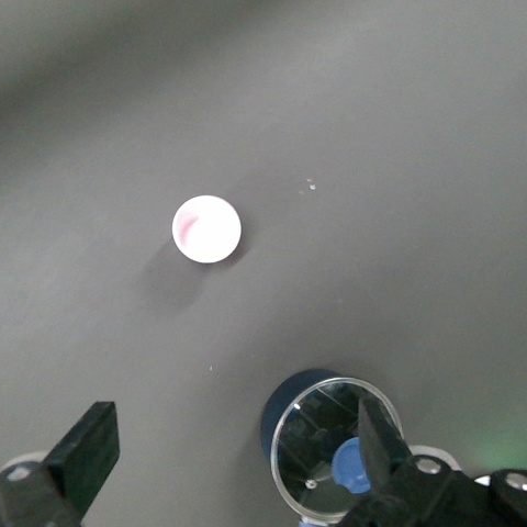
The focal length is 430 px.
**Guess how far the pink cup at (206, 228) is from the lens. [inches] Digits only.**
19.5

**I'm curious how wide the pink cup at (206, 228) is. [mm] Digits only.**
78

